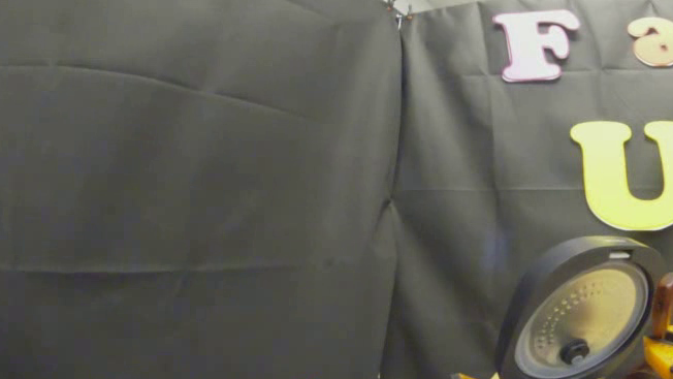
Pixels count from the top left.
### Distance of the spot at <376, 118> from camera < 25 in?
No.

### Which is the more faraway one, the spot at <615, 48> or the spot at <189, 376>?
The spot at <615, 48>.

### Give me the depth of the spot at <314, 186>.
31.9 in.

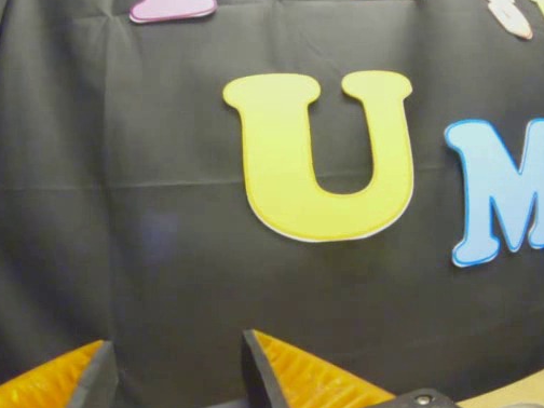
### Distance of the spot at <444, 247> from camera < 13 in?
No.

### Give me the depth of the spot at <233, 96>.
22.4 in.

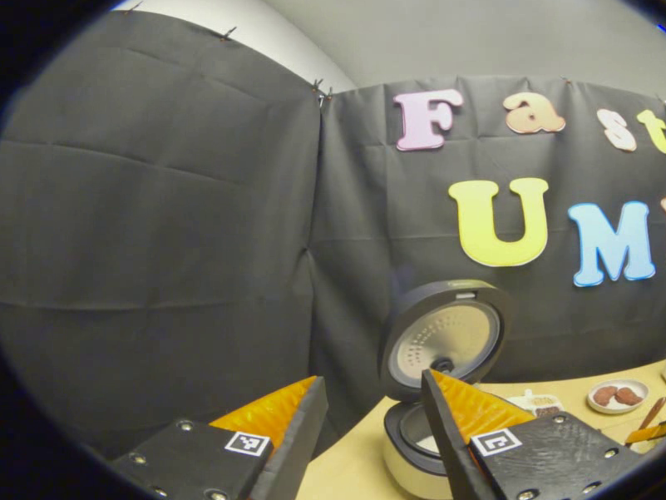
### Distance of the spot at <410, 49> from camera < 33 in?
No.

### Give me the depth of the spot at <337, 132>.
42.5 in.

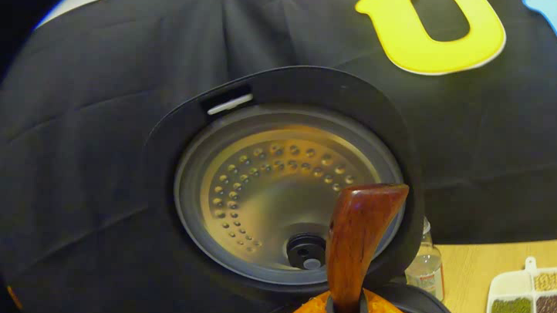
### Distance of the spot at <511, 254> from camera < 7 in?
No.

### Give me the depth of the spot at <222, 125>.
6.7 in.

